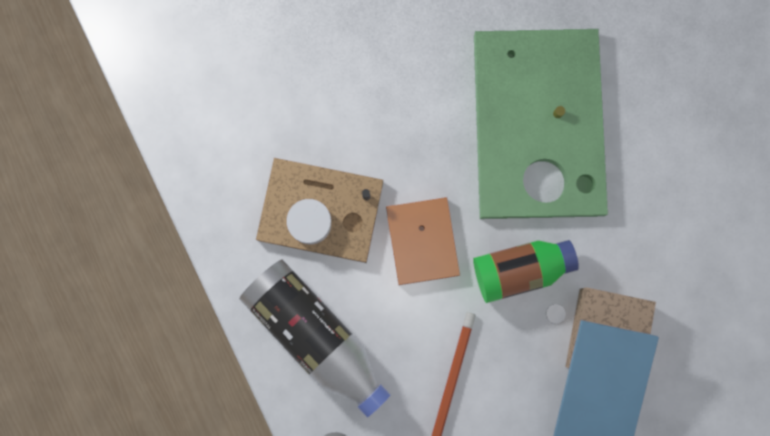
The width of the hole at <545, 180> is 43 mm.
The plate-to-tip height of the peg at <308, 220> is 19 mm.
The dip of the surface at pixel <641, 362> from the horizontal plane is 14°.
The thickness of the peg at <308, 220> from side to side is 41 mm.
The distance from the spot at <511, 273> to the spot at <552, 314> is 72 mm.
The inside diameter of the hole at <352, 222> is 19 mm.
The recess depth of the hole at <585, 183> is 13 mm.
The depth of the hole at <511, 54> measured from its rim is 14 mm.
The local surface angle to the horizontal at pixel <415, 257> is 0°.
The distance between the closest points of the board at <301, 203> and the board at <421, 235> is 7 mm.
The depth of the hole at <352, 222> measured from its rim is 11 mm.
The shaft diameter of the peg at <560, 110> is 10 mm.
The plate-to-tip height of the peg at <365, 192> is 25 mm.
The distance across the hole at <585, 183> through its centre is 19 mm.
